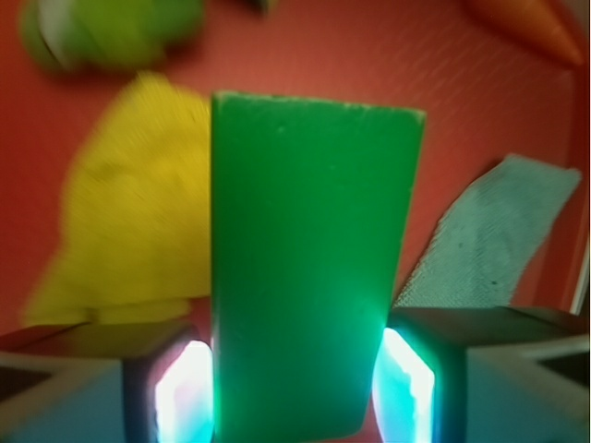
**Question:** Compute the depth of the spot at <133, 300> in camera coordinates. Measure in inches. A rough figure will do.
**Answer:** Roughly 4in.

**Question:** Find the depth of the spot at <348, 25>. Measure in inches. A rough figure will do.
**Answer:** Roughly 6in.

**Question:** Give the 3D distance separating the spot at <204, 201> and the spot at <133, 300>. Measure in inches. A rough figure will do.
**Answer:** Roughly 2in.

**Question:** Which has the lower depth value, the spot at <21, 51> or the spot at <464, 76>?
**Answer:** The spot at <21, 51>.

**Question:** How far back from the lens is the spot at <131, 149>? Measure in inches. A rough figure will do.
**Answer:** Roughly 5in.

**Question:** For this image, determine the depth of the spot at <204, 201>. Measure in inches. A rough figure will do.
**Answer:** Roughly 5in.

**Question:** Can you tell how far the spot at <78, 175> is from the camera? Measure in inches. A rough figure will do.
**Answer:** Roughly 4in.

